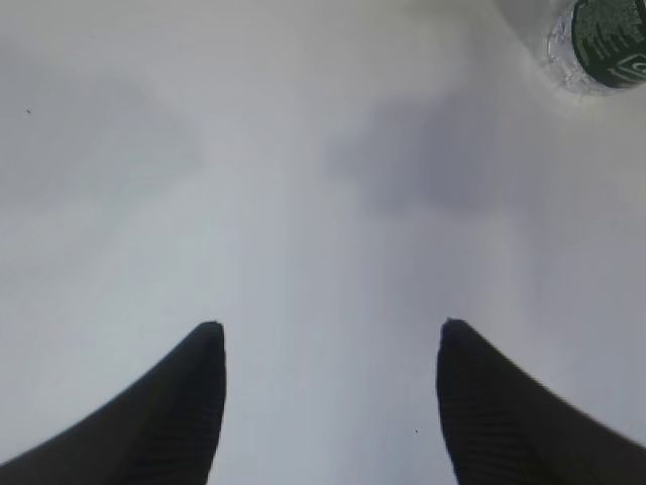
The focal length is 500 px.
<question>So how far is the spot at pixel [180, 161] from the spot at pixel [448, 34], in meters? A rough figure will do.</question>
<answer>0.16</answer>
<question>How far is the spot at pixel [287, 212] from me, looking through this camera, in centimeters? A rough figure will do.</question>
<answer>27</answer>
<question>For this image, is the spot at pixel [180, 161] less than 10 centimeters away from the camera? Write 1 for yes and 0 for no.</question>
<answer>0</answer>
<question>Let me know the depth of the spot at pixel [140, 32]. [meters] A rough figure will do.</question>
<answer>0.26</answer>
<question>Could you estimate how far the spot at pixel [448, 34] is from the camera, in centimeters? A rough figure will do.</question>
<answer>27</answer>
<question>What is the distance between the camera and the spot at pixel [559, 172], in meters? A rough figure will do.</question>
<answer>0.28</answer>
